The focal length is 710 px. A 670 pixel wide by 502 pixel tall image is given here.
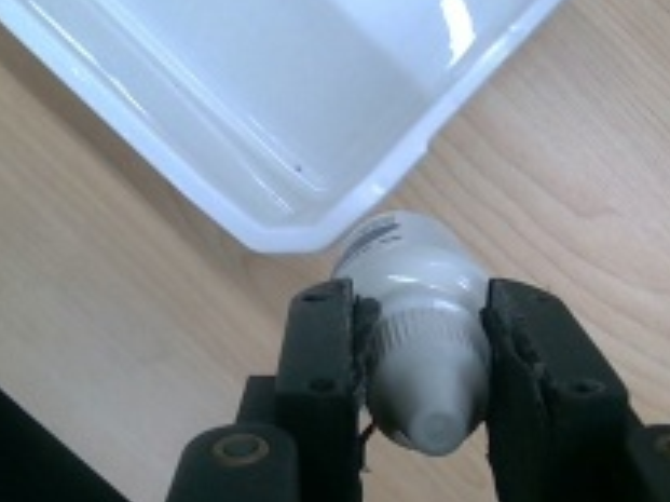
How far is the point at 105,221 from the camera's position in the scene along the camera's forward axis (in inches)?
12.80

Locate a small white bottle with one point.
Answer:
(415, 331)

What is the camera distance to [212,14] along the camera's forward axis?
0.312 meters

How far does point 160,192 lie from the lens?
32.2 cm

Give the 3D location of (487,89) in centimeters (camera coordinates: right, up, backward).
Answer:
(6.6, 7.0, -30.8)

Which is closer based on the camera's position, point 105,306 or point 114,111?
point 114,111

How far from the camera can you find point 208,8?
31.2cm

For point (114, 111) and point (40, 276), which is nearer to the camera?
point (114, 111)

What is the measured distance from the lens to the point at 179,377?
1.079 ft

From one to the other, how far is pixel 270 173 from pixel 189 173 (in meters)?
0.132

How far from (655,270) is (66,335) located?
10.69 inches

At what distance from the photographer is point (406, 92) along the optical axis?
310 mm

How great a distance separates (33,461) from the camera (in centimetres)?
43.4

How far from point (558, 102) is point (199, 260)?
0.174 metres

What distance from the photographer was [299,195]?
1.040 ft

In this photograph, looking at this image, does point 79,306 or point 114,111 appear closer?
point 114,111

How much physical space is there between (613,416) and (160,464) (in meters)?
0.296

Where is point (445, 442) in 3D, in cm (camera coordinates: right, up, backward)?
(1.4, -2.5, -8.8)
